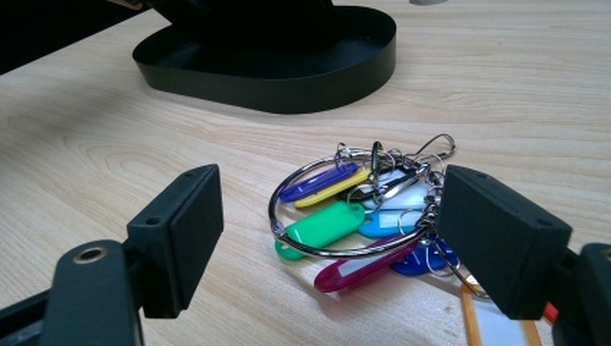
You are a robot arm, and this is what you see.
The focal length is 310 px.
Which is at a greater distance from the camera, the point at (326, 315) or the point at (437, 72)? Reply in plain English. -> From the camera's viewpoint, the farther of the point at (326, 315) and the point at (437, 72) is the point at (437, 72).
Find the distance between the point at (320, 172) and the camera. Give it in m. Reply in plain English. -> From where the picture was taken, the point at (320, 172) is about 0.192 m away.
Checking: how far is the point at (461, 198) from my camera right now? Give it in m. Reply in plain English. -> Looking through the camera, the point at (461, 198) is about 0.087 m away.
Would you say the point at (248, 216) lies more than 0.4 m from where the camera is? True or false? -> False.
What distance is there between the point at (248, 216) and the point at (320, 172)? Give it in m. Reply in plain English. -> The segment joining the point at (248, 216) and the point at (320, 172) has a length of 0.051 m.
Estimate the distance that separates the point at (505, 58) and the point at (461, 198). Give it in m. Reply in plain English. -> The actual distance between the point at (505, 58) and the point at (461, 198) is close to 0.232 m.
